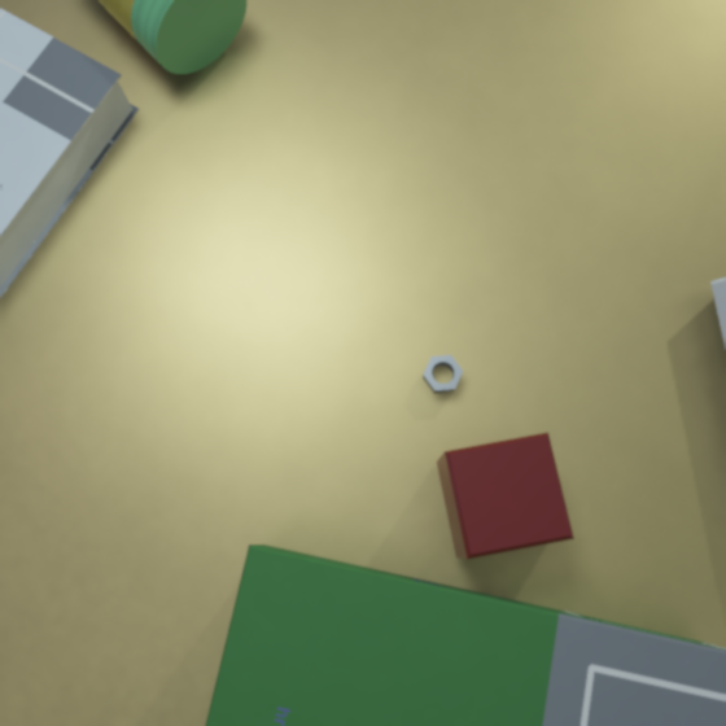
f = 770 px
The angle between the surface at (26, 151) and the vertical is 90 deg.
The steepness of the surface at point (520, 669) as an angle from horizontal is 0 deg.
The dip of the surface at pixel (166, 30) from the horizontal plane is 89 deg.
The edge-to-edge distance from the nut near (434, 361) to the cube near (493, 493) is 25 millimetres.
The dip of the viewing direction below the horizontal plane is 77 deg.
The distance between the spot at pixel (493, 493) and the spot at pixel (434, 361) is 60 millimetres.
